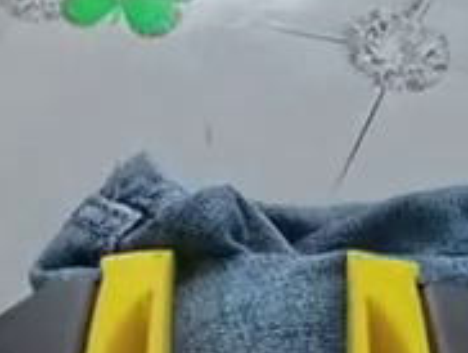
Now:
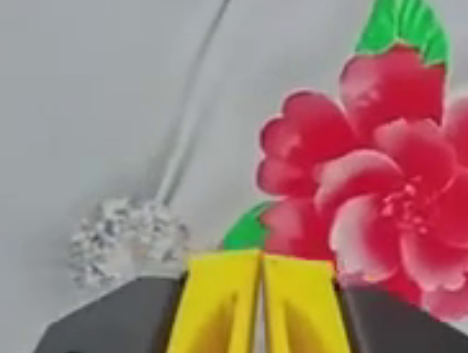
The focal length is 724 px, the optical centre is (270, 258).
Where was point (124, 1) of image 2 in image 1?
out of view
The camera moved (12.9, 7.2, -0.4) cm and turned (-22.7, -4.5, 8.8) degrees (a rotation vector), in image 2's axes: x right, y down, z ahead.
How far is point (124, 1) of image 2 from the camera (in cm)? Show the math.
Same point in image 1: out of view, so can't triangulate
Depth by eye ≈ 21.1 cm
